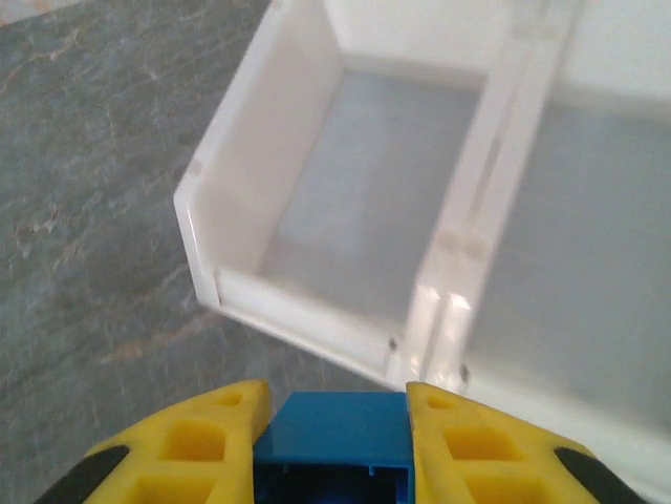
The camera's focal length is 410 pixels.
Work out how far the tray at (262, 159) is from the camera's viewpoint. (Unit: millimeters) 210 millimeters
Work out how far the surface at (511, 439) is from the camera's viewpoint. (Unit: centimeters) 6.7 centimeters
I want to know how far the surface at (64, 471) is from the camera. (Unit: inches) 9.5 inches
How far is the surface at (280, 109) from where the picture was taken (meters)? 0.212 meters
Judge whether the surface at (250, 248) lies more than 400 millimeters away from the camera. No
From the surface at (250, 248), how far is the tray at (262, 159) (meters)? 0.049 meters
